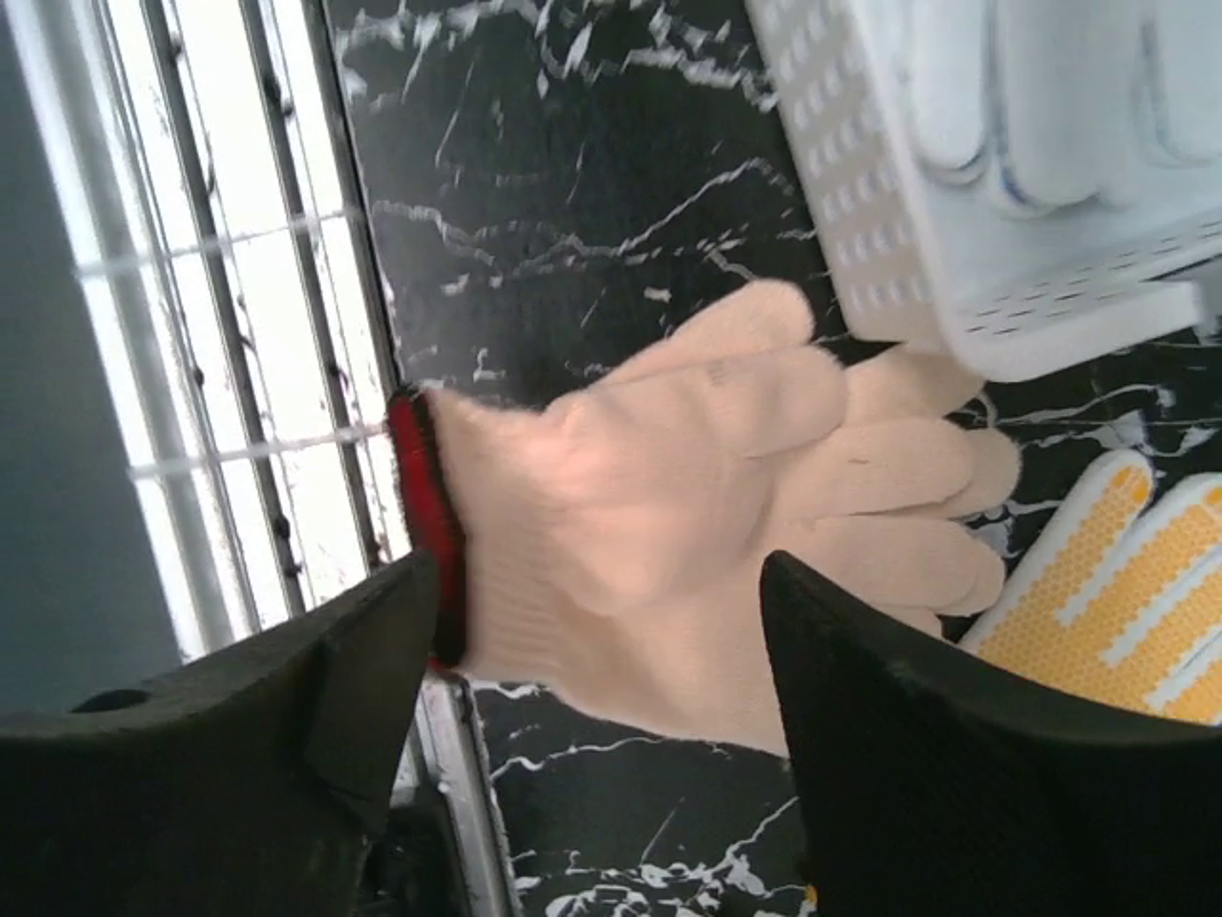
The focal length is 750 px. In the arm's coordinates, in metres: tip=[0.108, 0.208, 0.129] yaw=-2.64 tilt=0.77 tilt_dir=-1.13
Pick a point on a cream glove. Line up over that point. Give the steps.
Cream glove: pixel (621, 514)
Where the gripper would land: (588, 514)
Error right in the picture ~ 0.010 m
Error up in the picture ~ -0.001 m
Picture right, in the arm's axes = (cos(yaw), sin(yaw)) = (cos(-2.64), sin(-2.64)) = (-0.877, -0.481)
Picture up, in the arm's axes = (-sin(yaw), cos(yaw)) = (0.481, -0.877)
Move = error right * picture right + error up * picture up = 0.010 * (-0.877, -0.481) + (-0.001) * (0.481, -0.877) = (-0.009, -0.004) m
New position = tip + move = (0.108, 0.208) + (-0.009, -0.004) = (0.099, 0.204) m
Length of the move = sqrt((-0.009)**2 + (-0.004)**2) = 0.010 m
Lined up before the move (within 0.02 m)? 0.010 < 0.02, so yes
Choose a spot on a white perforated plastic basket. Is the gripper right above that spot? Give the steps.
White perforated plastic basket: pixel (927, 281)
Where the gripper would land: (588, 514)
Error right in the picture ~ 0.079 m
Error up in the picture ~ 0.061 m
Picture right, in the arm's axes = (cos(yaw), sin(yaw)) = (cos(-2.64), sin(-2.64)) = (-0.877, -0.481)
Picture up, in the arm's axes = (-sin(yaw), cos(yaw)) = (0.481, -0.877)
Move = error right * picture right + error up * picture up = 0.079 * (-0.877, -0.481) + 0.061 * (0.481, -0.877) = (-0.040, -0.091) m
New position = tip + move = (0.108, 0.208) + (-0.040, -0.091) = (0.068, 0.117) m
Length of the move = sqrt((-0.040)**2 + (-0.091)**2) = 0.099 m
Lined up (within 0.02 m)? 0.099 >= 0.02, so no
